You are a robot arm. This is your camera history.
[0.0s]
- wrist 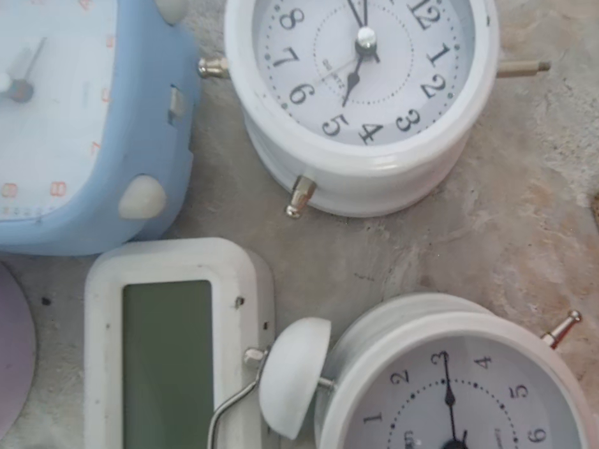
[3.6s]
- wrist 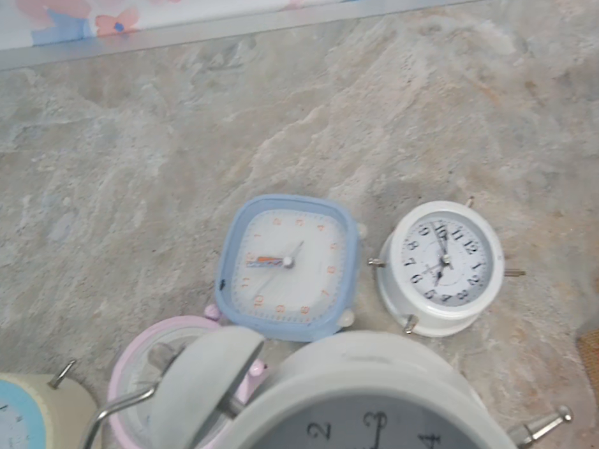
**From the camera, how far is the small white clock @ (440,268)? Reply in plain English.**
Approximately 11.2 inches.

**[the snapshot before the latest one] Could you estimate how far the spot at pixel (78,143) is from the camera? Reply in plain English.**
I'd estimate 5.7 inches.

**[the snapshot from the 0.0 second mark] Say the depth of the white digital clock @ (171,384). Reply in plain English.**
The camera is 5.5 inches from the white digital clock @ (171,384).

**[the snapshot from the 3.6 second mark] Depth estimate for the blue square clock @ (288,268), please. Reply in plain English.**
Depth: 11.8 inches.

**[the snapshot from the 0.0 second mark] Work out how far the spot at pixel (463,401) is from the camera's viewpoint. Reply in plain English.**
Roughly 4.4 inches.

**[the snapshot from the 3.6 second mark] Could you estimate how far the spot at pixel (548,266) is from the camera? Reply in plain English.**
Its depth is about 12.4 inches.

